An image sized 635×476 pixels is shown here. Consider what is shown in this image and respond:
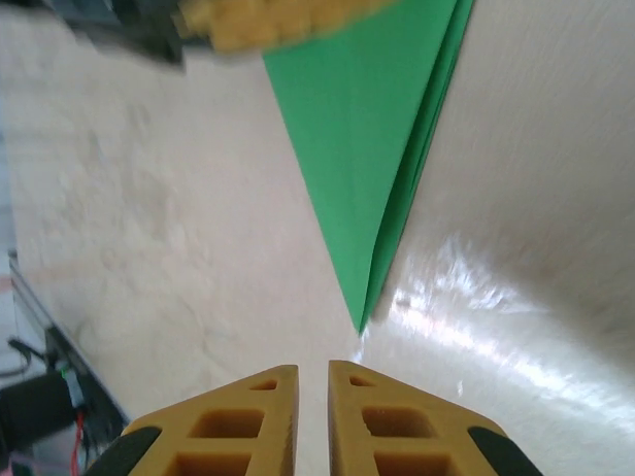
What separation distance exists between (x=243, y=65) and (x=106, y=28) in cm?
9.2

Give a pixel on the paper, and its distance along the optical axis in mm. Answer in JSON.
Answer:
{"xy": [366, 124], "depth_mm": 136}

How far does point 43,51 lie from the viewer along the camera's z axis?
359mm

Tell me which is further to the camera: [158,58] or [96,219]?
[96,219]

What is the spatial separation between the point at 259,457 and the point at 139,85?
0.245 meters

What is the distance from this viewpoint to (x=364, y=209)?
0.142 metres

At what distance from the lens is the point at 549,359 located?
0.355 feet

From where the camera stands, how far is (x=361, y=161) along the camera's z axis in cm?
13.9

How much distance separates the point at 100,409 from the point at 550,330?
15.56 inches

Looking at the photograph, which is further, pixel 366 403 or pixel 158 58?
pixel 158 58

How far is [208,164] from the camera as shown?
8.04 inches

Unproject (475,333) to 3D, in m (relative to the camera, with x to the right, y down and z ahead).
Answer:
(0.047, 0.028, 0.121)

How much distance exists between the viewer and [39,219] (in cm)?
45.7

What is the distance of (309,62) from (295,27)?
1.07 inches

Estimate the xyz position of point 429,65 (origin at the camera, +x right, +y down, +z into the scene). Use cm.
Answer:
(3.2, -5.0, 11.7)

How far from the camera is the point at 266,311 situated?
0.190 meters

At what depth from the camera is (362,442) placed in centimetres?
6.0

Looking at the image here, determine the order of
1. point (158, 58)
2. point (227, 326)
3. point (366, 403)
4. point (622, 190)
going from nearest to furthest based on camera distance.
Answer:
point (366, 403), point (622, 190), point (158, 58), point (227, 326)
